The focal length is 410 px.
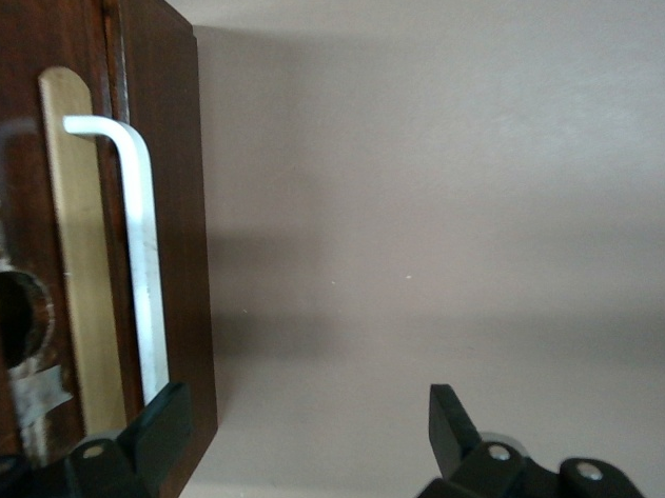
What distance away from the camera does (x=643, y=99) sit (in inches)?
11.72

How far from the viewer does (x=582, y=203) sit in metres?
0.31

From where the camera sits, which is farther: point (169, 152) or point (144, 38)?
point (169, 152)

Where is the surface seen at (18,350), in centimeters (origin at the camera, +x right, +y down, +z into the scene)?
(-12.0, 3.9, 15.5)

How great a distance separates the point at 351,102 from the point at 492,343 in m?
0.23

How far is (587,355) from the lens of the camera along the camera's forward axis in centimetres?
33.2

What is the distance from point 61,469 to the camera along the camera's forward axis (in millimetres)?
102

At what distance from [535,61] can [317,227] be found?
0.21 metres

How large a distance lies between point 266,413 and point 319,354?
0.252 feet

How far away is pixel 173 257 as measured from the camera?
0.28 m

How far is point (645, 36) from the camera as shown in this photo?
11.46 inches

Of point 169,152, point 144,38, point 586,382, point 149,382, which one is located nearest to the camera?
point 149,382

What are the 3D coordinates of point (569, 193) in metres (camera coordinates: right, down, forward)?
(0.183, -0.043, 0.313)

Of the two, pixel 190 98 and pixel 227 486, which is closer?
pixel 190 98

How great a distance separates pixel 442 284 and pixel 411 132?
0.12 m

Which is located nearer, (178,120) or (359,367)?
(178,120)

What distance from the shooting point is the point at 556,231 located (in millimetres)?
318

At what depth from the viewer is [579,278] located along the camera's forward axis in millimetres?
322

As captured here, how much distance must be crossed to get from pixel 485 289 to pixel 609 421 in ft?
0.52

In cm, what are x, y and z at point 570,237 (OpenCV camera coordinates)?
(18.7, -0.9, 31.8)

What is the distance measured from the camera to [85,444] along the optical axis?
106 millimetres

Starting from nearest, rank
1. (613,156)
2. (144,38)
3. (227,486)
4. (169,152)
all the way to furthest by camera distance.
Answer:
(144,38) < (169,152) < (613,156) < (227,486)

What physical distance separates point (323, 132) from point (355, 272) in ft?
0.38
